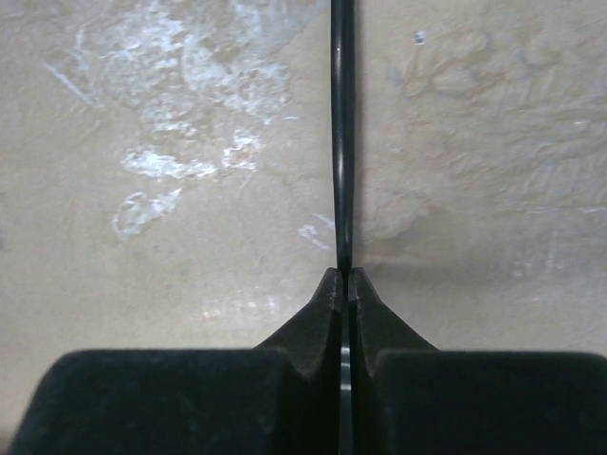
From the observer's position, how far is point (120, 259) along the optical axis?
0.567 feet

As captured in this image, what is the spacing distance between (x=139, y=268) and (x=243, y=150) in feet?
0.218

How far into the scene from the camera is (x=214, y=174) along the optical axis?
0.154 meters

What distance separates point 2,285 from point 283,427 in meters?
0.196

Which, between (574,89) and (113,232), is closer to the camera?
(574,89)

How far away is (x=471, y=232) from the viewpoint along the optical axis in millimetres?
141

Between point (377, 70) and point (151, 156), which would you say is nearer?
point (377, 70)

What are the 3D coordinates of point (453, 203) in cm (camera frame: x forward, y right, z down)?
(14.0, 5.3, -0.8)

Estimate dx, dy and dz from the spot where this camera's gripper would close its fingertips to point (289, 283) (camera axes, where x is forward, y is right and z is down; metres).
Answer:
(0.013, -0.020, 0.004)

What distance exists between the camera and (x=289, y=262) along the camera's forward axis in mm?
159

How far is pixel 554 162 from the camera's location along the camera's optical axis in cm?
12.9

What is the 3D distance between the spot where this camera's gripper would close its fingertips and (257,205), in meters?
0.041

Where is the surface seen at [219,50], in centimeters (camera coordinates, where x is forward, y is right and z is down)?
(14.0, -2.7, -5.8)

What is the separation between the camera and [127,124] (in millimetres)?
154

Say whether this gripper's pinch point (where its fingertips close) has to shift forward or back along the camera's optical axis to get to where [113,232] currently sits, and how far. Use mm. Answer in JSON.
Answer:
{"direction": "forward", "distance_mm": 21}

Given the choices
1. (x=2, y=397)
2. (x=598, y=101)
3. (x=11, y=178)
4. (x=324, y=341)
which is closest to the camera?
(x=324, y=341)

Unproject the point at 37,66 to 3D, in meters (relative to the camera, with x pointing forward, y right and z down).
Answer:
(0.154, -0.092, -0.056)

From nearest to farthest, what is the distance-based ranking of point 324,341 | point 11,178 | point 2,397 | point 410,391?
1. point 410,391
2. point 324,341
3. point 11,178
4. point 2,397

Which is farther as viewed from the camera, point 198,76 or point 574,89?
point 198,76

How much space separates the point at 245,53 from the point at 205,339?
0.114 meters

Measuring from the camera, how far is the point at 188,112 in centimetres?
14.9

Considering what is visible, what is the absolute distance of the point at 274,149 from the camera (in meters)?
0.146

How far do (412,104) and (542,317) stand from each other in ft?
0.306

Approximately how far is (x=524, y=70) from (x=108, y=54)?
5.42 inches

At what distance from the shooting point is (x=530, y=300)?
0.145m

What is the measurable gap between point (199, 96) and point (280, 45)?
1.29 inches

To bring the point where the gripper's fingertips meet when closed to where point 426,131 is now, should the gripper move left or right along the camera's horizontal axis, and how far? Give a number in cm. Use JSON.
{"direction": "right", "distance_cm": 2.6}
